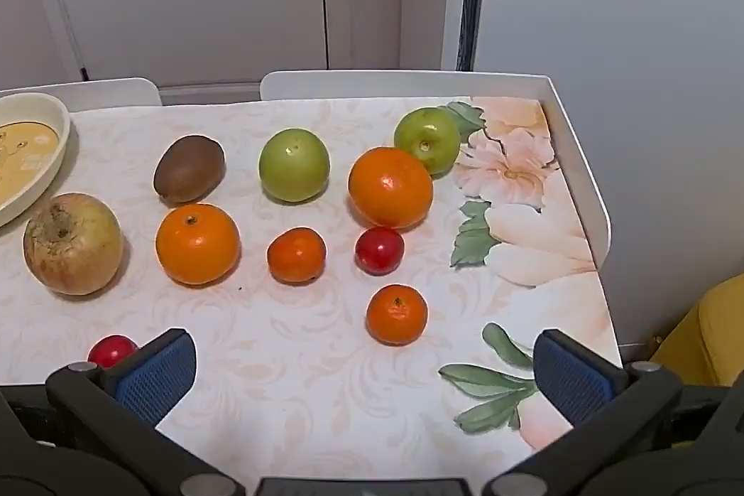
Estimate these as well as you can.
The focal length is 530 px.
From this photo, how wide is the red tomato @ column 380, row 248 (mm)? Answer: The real width of the red tomato @ column 380, row 248 is roughly 32 mm.
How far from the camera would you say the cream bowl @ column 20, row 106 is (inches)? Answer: Relative to the camera, the cream bowl @ column 20, row 106 sits at a depth of 18.9 in.
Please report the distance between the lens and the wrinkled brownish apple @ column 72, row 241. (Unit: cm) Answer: The wrinkled brownish apple @ column 72, row 241 sits 31.2 cm from the camera.
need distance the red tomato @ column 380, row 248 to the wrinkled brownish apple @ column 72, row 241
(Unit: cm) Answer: In the real scene, the red tomato @ column 380, row 248 and the wrinkled brownish apple @ column 72, row 241 are separated by 20.6 cm, point to point.
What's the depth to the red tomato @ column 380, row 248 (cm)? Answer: From the lens, the red tomato @ column 380, row 248 is about 34.9 cm away.
